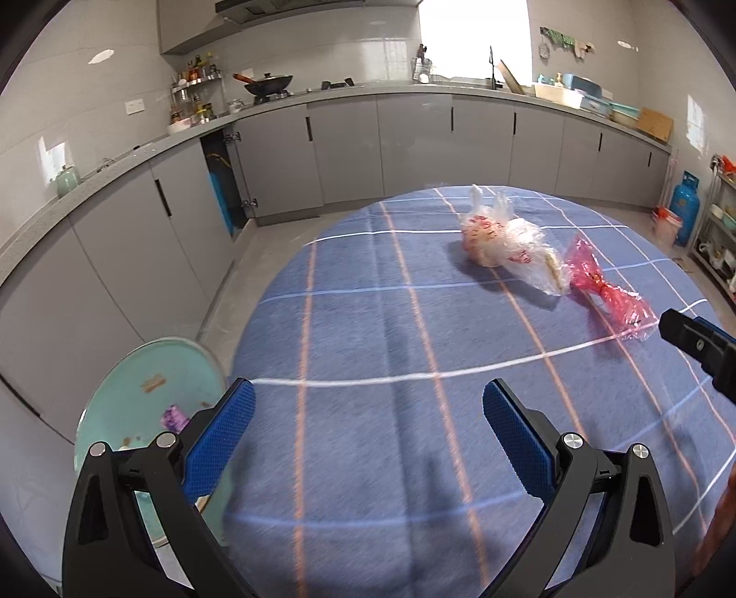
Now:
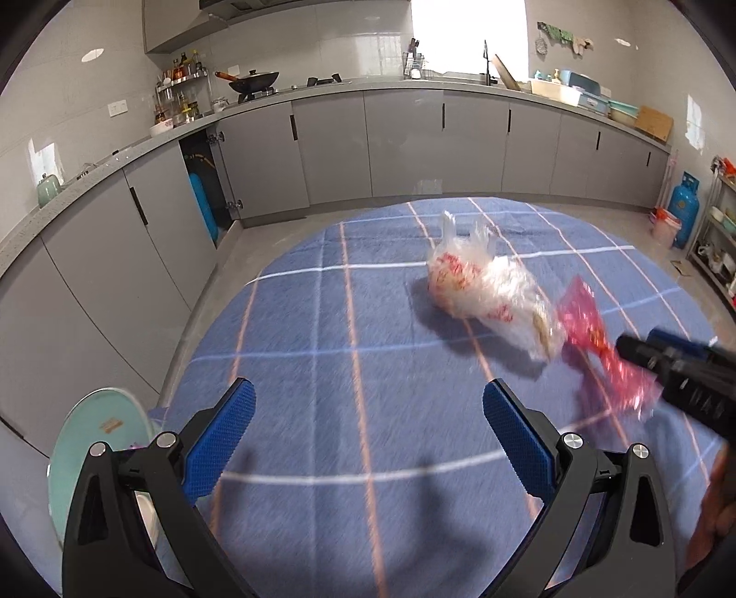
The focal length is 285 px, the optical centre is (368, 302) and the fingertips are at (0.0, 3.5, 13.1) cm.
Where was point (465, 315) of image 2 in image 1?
[492, 264]
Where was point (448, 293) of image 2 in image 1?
[480, 244]
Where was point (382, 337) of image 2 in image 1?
[430, 279]
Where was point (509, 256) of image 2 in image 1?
[524, 219]
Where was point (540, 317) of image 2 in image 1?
[551, 257]
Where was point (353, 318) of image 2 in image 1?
[405, 266]
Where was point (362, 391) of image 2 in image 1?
[421, 314]
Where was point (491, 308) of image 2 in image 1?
[513, 252]
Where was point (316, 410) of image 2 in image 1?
[385, 328]
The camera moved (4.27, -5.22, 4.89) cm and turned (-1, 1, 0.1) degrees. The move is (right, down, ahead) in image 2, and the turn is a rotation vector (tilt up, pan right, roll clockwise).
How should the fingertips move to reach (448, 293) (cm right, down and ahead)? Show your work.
Match in image 1: (480, 244)
Lens distortion: too large to triangulate
Depth by eye ≈ 20.0 cm
Right of the camera ≈ 5.8 cm
Down from the camera ≈ -0.6 cm
Offset = (right, down, depth) - fingertips = (5.8, -0.6, 20.0) - (0.0, 3.5, 13.1) = (5.8, -4.1, 6.9) cm
Between the fingers? no
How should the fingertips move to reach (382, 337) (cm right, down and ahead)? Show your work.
Match in image 1: (430, 279)
Lens distortion: small
With the camera's turn undone = (430, 279) rotated by (1, -1, -0.1) degrees = (425, 274)
Disparity in y = 274 - 337 = -63 px
Pixels from centre = 274 - 302 = -28 px
Depth = (focal length * move down - pixels from centre * move ahead) / disparity = (285 * (-5.22) - (-28) * 4.89) / (-63) = (-1487.7 - (-136.92)) / (-63) = -1350.78 / (-63) = 21.4 cm
Right of the camera = (x - centre x) * depth / focal length = (382 - 368) * 21.4 / 285 = 1.1 cm
Down from the camera = (y - centre y) * depth / focal length = (337 - 302) * 21.4 / 285 = 2.6 cm
Offset = (right, down, depth) - fingertips = (1.1, 2.6, 21.4) - (0.0, 3.5, 13.1) = (1.1, -0.9, 8.3) cm
Between the fingers? no
